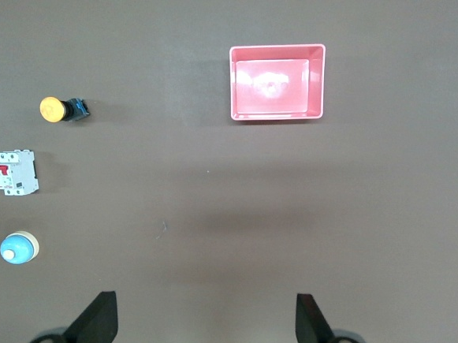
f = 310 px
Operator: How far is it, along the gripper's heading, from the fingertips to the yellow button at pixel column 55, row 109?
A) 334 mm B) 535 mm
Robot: A
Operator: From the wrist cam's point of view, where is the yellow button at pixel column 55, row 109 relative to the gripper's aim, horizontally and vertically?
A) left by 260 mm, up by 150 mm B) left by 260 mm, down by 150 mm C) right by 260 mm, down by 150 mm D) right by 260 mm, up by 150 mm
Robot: A
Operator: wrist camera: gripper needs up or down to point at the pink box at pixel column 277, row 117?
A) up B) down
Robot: A
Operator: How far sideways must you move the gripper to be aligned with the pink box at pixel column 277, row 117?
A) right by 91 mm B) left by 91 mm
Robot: A
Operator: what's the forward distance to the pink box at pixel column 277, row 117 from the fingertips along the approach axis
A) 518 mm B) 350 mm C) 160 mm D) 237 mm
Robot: B
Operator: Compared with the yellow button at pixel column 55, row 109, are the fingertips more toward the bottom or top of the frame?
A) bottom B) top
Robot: A
